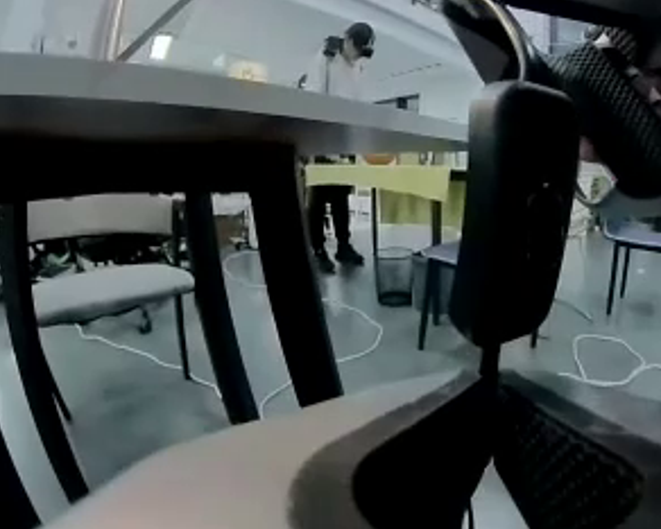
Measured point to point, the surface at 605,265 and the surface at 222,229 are 11 feet apart.
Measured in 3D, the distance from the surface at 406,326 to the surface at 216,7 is 12 feet.
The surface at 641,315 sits 4 feet from the camera.
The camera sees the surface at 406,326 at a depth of 5 feet.
